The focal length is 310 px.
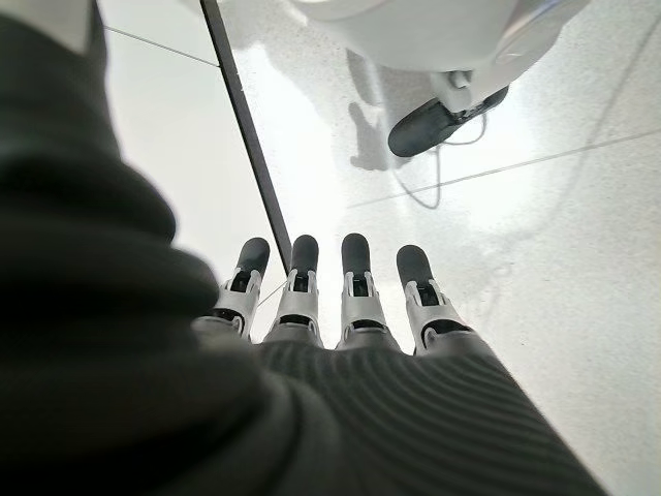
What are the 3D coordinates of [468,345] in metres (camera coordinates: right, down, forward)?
(0.041, 0.023, 0.077)

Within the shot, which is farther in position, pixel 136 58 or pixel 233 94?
pixel 233 94

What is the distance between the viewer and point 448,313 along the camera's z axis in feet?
0.300

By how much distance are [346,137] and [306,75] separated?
0.134m

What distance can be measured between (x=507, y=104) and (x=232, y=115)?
1.511 ft

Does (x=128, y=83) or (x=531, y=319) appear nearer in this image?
(x=128, y=83)

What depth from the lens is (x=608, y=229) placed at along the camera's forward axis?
0.502 metres

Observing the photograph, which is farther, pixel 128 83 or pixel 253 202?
pixel 253 202

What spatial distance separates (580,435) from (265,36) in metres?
0.973

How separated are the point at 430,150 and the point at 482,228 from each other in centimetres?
17.1

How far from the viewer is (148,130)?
38.9 cm

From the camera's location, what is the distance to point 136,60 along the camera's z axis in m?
0.392

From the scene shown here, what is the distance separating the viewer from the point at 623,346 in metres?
0.537

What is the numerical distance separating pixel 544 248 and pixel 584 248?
57 millimetres

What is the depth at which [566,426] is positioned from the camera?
0.595 m

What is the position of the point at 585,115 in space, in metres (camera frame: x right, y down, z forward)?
(0.433, -0.212, 0.473)

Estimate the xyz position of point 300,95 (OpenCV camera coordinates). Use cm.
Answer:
(-1.0, -29.5, 58.2)

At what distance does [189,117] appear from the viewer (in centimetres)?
45.6

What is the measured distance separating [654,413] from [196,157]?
3.034 feet

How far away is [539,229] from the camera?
533 mm

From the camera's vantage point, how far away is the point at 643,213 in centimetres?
48.0
